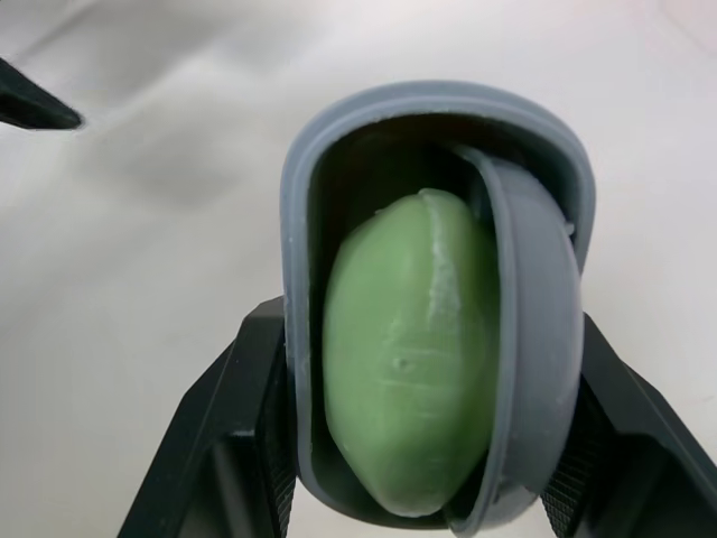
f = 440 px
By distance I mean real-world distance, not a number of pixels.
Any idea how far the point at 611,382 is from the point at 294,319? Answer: 2 in.
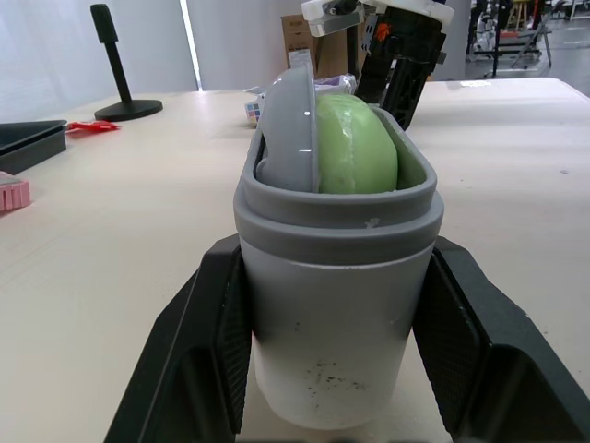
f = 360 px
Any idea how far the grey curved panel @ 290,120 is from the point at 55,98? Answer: 29 in.
